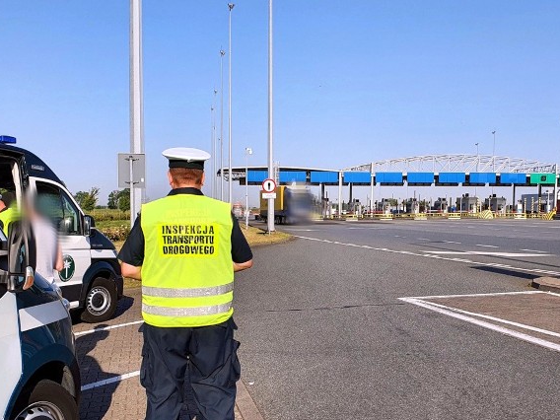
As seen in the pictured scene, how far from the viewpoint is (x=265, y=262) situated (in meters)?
16.9

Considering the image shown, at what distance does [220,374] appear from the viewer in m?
3.19

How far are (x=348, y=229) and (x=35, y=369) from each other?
37297mm

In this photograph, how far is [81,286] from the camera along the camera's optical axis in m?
7.99

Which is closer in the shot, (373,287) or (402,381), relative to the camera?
(402,381)

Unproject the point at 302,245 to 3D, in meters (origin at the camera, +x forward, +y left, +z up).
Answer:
(24.23, -0.88, -1.41)

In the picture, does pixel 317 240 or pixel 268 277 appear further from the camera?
pixel 317 240

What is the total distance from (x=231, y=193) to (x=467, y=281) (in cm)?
3804

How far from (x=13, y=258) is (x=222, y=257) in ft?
3.39

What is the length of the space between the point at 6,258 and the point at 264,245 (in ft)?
68.6

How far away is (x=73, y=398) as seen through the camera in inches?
141

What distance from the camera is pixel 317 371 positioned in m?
5.72

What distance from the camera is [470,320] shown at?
8084mm

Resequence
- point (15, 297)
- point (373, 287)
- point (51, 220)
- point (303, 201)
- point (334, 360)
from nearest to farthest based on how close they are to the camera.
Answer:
point (15, 297) < point (334, 360) < point (51, 220) < point (373, 287) < point (303, 201)

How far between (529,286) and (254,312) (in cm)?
560

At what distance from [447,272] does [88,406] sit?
10331 millimetres

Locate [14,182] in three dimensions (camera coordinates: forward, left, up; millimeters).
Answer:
(6587, 2870, 290)

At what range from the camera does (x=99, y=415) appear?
4577mm

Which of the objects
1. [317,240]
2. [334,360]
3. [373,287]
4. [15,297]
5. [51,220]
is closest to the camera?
[15,297]

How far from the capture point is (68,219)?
7938mm

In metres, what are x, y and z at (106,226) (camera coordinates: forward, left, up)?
(24.80, 7.05, -0.67)

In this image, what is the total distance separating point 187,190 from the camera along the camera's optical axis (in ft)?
10.8

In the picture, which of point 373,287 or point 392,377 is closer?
point 392,377
